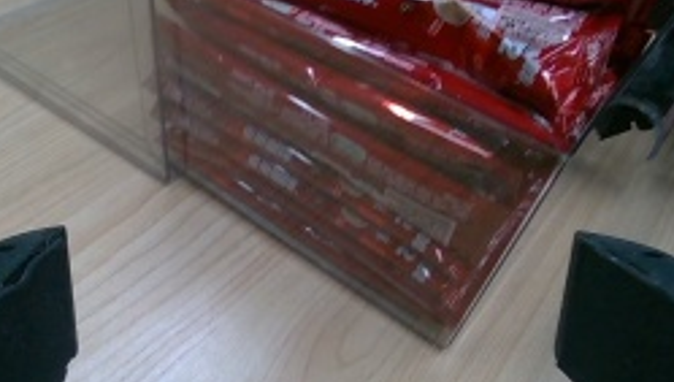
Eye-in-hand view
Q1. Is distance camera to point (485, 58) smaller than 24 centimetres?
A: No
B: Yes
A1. B

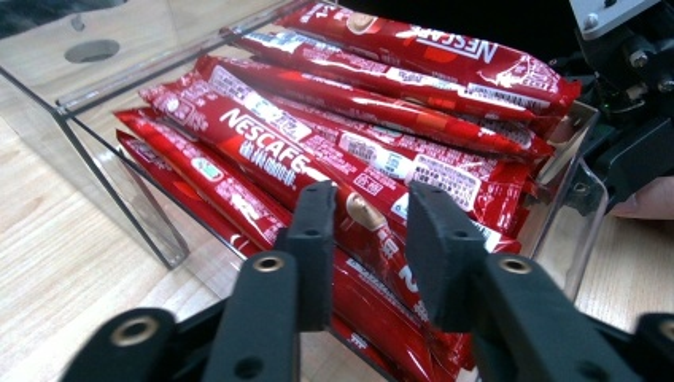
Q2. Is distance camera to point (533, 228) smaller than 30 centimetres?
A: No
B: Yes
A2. B

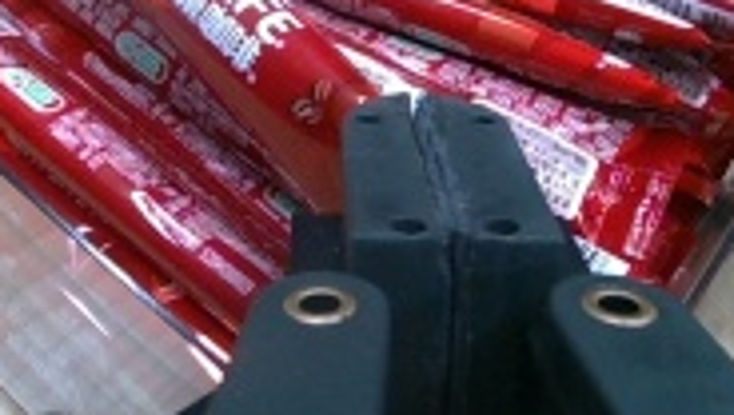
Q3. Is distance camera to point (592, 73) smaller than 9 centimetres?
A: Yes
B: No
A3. B

